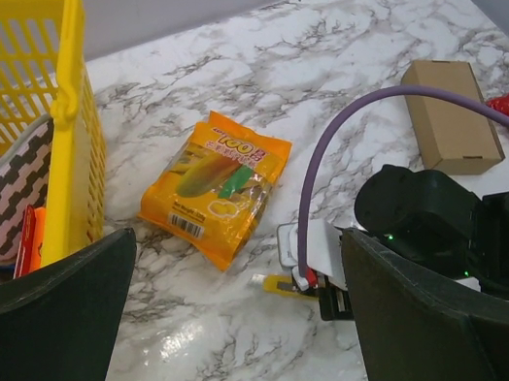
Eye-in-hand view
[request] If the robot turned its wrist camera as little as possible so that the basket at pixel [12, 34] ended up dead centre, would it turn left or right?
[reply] Left.
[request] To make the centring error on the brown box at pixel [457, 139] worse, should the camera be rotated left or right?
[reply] Left.
